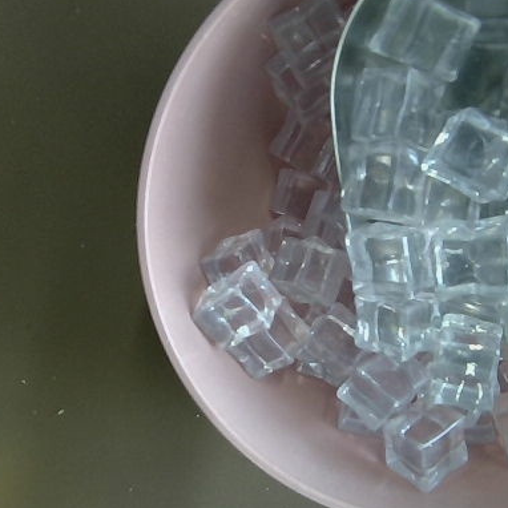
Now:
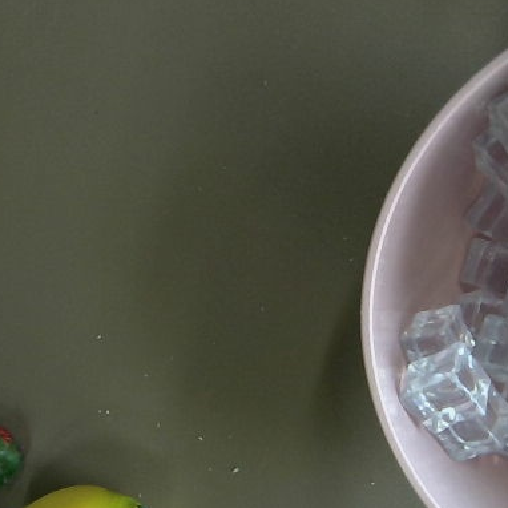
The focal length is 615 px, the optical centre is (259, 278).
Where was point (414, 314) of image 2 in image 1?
[220, 239]
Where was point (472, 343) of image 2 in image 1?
[271, 265]
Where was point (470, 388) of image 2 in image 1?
[258, 305]
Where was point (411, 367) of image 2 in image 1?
[210, 288]
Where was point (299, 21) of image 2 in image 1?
out of view
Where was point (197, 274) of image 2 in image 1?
[13, 211]
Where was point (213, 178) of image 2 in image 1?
[26, 110]
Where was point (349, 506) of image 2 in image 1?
[175, 439]
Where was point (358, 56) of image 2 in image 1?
out of view
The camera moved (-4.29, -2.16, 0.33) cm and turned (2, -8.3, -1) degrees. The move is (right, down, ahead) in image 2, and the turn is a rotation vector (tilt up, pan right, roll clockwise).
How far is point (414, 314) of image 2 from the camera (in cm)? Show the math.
Match in image 1: (220, 239)
Lens distortion: small
Without the rotation = (220, 239) rotated by (-2, 8.3, 1) degrees = (310, 261)
Parallax in x = 310 − 414 = -104 px
Pixels from centre = 310 − 259 = 51 px
Depth = (focal length × move right − pixels from centre × move ahead) / parallax = (615 × (-4.29) − 51 × 0.33) / (-104) = (-2638.35 − 16.83) / (-104) = -2655.18 / (-104) = 25.5 cm
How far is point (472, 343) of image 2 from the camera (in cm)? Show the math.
Match in image 1: (271, 265)
Lens distortion: small
Without the rotation = (271, 265) rotated by (-2, 8.3, 1) degrees = (361, 287)
Parallax in x = 361 − 472 = -111 px
Pixels from centre = 361 − 259 = 102 px
Depth = (focal length × move right − pixels from centre × move ahead) / parallax = (615 × (-4.29) − 102 × 0.33) / (-111) = (-2638.35 − 33.66) / (-111) = -2672.01 / (-111) = 24.1 cm
